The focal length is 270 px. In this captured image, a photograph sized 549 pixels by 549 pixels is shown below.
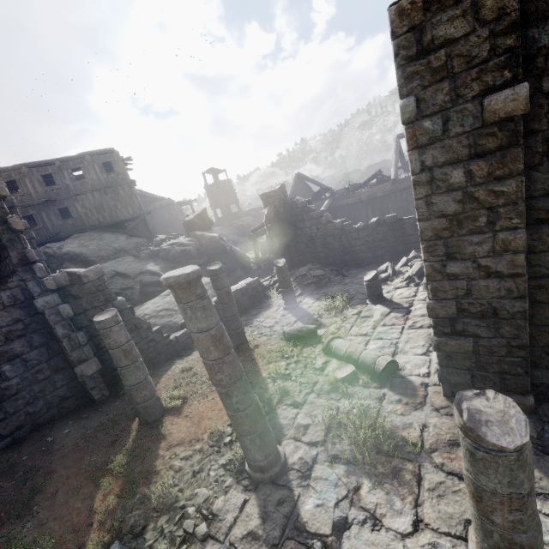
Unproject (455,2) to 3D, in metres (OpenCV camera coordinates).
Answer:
(2.16, -3.25, 3.27)

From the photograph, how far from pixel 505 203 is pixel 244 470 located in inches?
242

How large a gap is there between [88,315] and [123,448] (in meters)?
4.12

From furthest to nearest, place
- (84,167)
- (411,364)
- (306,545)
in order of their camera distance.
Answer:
(84,167), (411,364), (306,545)

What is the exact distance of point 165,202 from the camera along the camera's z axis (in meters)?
40.2

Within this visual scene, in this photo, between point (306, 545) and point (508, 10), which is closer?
point (508, 10)

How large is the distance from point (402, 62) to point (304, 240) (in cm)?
1326

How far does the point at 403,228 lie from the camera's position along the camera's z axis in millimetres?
13852

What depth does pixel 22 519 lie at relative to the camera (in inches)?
194

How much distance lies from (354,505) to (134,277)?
17.2 meters

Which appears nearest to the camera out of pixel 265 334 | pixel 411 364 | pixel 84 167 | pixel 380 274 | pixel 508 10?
pixel 508 10

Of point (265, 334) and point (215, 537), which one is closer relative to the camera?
point (215, 537)

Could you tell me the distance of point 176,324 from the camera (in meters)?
13.1

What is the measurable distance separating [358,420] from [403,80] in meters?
5.65

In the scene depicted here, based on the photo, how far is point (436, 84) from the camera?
3.65 meters

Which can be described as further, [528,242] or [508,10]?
[528,242]

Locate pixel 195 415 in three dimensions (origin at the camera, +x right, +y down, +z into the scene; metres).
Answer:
(-1.97, 3.50, 6.81)

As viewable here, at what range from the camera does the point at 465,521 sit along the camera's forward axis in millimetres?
3547

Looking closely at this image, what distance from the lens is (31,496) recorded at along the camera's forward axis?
5250 mm

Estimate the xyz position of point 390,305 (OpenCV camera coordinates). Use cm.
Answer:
(414, 111, 977)

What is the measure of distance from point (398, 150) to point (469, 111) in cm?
2025

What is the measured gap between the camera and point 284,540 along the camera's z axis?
3916 millimetres

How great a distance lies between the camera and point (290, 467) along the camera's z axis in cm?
496
